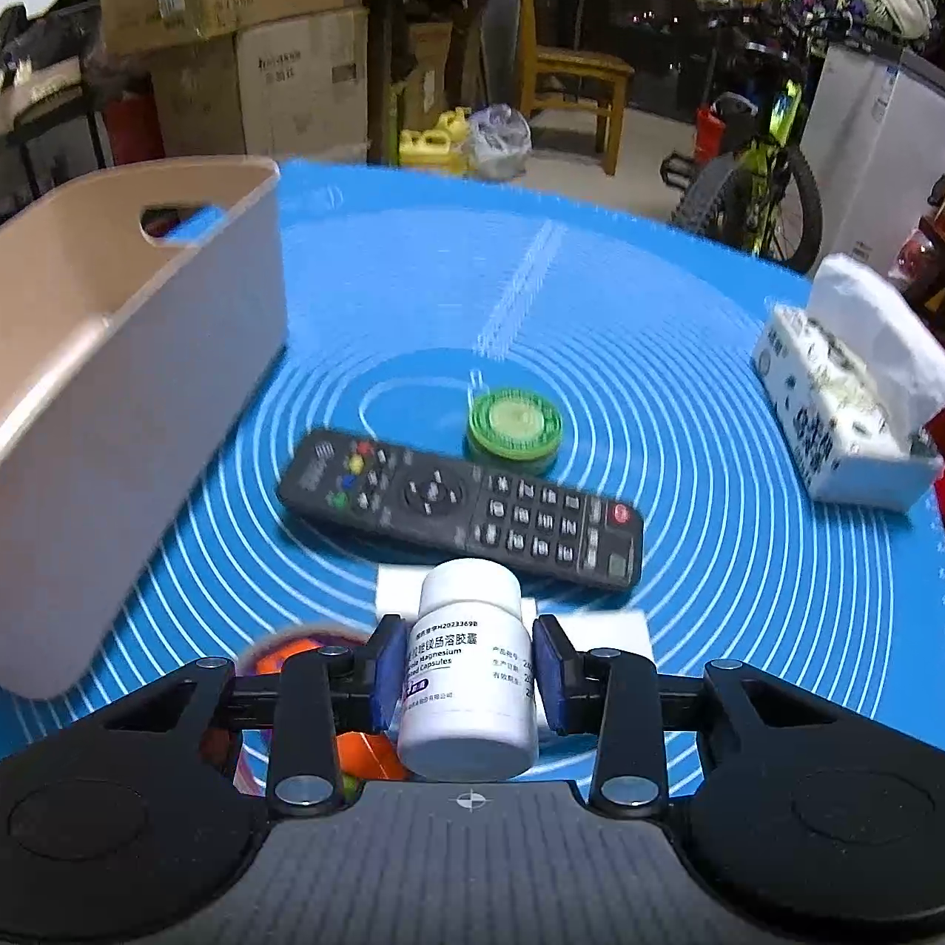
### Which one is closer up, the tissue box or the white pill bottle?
The white pill bottle.

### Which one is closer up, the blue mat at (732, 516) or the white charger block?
The white charger block.

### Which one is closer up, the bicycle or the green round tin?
The green round tin.

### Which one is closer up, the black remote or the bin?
The bin.

